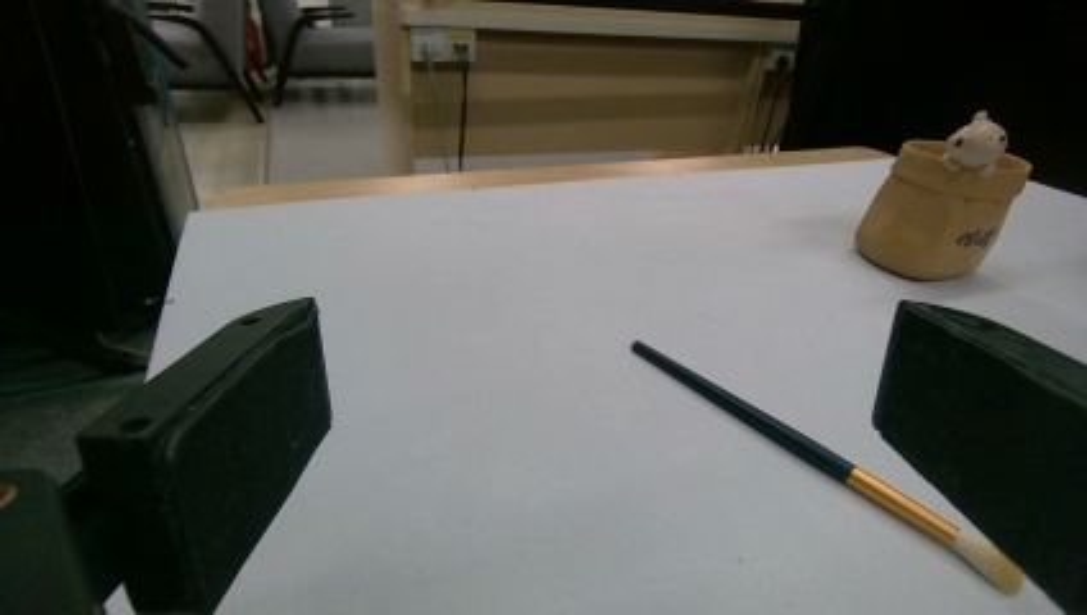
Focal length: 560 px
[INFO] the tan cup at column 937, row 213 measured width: 77 mm
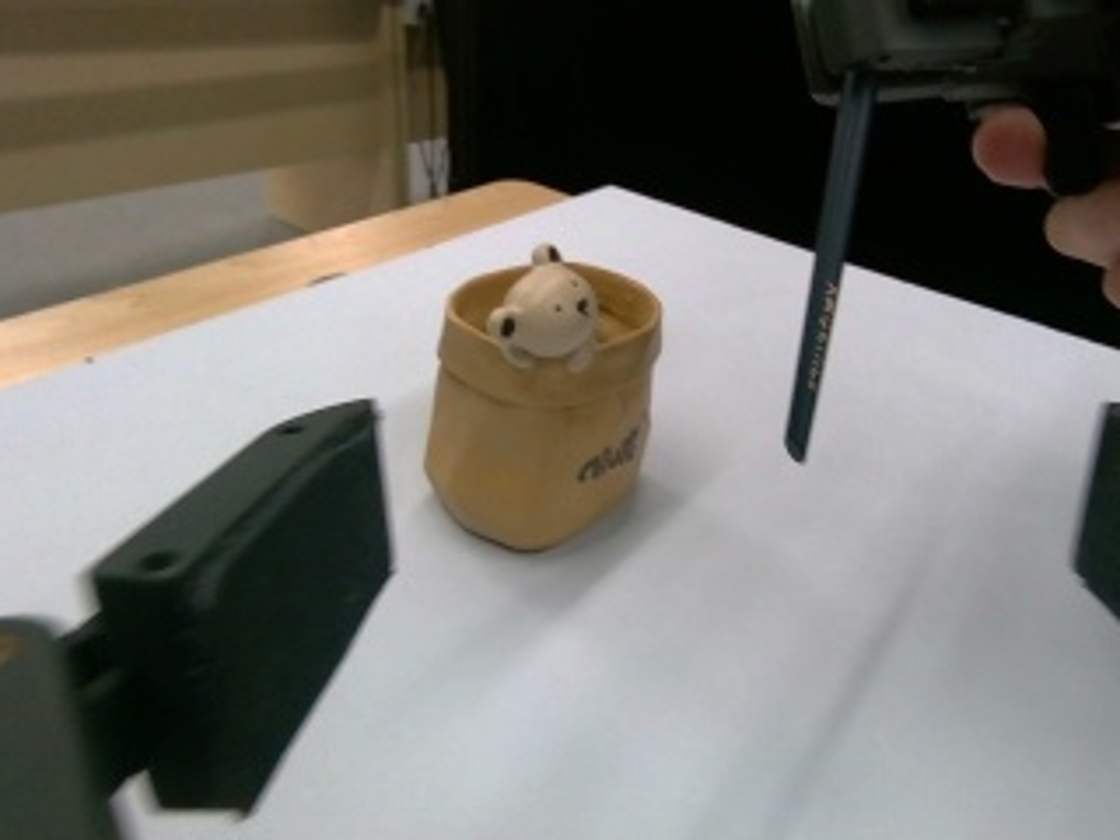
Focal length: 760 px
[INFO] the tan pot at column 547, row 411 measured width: 73 mm
